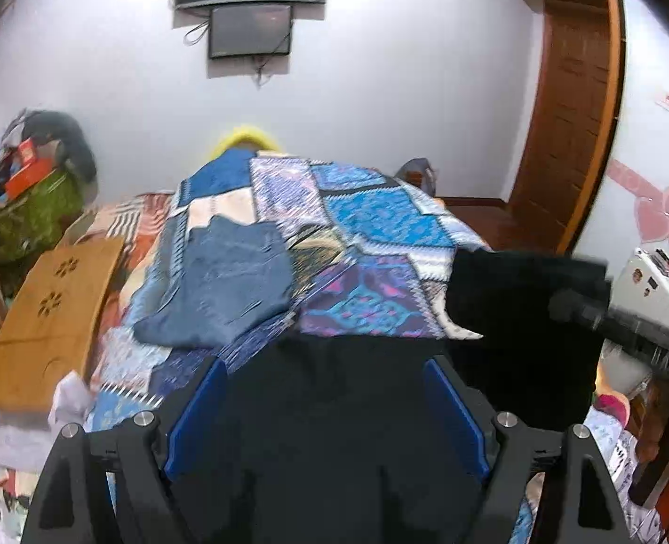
### If you measured from the camera, would pixel (131, 376) or pixel (247, 56) be closer?
1. pixel (131, 376)
2. pixel (247, 56)
1

### Report the depth value at pixel (151, 305).
1. 394 millimeters
2. 573 millimeters
3. 1214 millimeters
4. 835 millimeters
1

### How far is pixel (362, 48) from me, looking through this camera?
1. 1218 millimeters
2. 541 millimeters
3. 812 millimeters
1

### farther from camera: pixel (273, 278) or pixel (216, 514)?
1. pixel (216, 514)
2. pixel (273, 278)
2

